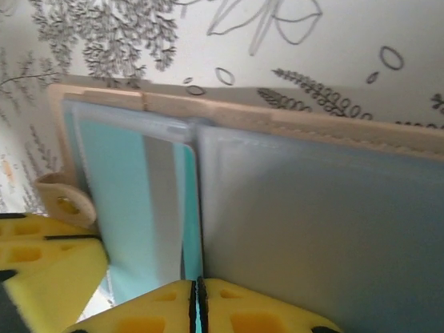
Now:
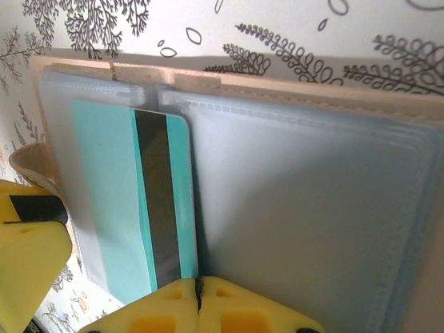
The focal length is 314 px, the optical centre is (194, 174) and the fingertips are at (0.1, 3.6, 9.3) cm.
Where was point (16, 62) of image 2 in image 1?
[29, 85]
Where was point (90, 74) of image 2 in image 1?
[117, 104]
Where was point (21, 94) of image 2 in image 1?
[33, 117]
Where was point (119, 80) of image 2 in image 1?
[151, 111]
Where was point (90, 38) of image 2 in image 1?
[110, 69]
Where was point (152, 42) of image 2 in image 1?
[178, 78]
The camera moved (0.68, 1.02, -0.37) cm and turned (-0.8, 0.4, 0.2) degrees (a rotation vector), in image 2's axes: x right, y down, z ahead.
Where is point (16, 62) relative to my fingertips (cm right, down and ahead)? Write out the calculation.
Same point in image 1: (29, 85)
Lens distortion: small
Corrected for the turn = (29, 85) rotated by (0.8, -0.4, -0.2) degrees = (25, 80)
Disparity in y = 80 − 62 = 18 px
Pixels from centre = 80 − 174 = -94 px
Depth = (focal length × move down − pixels from centre × move ahead) / disparity = (314 × 1.02 − (-94) × (-0.37)) / 18 = (320.28 − 34.78) / 18 = 285.5 / 18 = 15.9 cm
Right of the camera ≈ -9.2 cm
Down from the camera ≈ -5.7 cm
From the fingertips = (right, down, depth) − fingertips = (-9.2, -5.7, 15.9) − (0.1, 3.6, 9.3) = (-9.3, -9.3, 6.6) cm
If I closed now, would that point be between the fingertips? no
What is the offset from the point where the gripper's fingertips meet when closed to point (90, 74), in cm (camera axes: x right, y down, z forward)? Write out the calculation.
Same point in image 1: (117, 104)
Lens distortion: small
Corrected for the turn = (117, 104) rotated by (0.8, -0.4, -0.2) degrees = (114, 100)
Disparity in y = 100 − 74 = 26 px
Pixels from centre = 100 − 174 = -74 px
Depth = (focal length × move down − pixels from centre × move ahead) / disparity = (314 × 1.02 − (-74) × (-0.37)) / 26 = (320.28 − 27.38) / 26 = 292.9 / 26 = 11.3 cm
Right of the camera = (x − centre x) × depth / focal length = (90 − 194) × 11.3 / 314 = -3.7 cm
Down from the camera = (y − centre y) × depth / focal length = (74 − 174) × 11.3 / 314 = -3.6 cm
From the fingertips = (right, down, depth) − fingertips = (-3.7, -3.6, 11.3) − (0.1, 3.6, 9.3) = (-3.8, -7.2, 2.0) cm
If I closed now, would that point be between the fingertips? no
